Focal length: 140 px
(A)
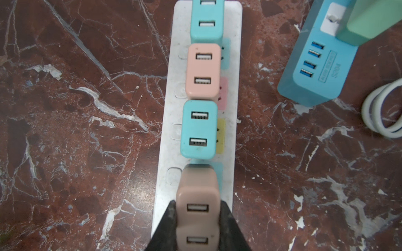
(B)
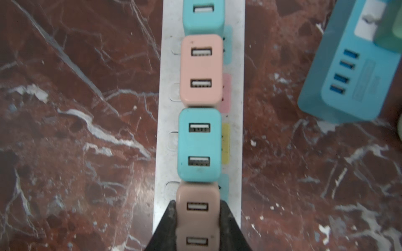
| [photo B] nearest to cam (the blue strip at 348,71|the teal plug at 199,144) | the teal plug |
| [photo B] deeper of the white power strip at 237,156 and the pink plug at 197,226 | the white power strip |
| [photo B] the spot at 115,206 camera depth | 6.4 in |
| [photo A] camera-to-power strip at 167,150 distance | 5.8 in |
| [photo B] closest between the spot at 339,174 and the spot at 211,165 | the spot at 211,165 |
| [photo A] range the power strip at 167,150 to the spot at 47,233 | 7.5 in |
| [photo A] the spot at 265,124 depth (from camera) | 6.8 in |
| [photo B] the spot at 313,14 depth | 6.1 in |
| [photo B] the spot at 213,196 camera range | 3.2 in |
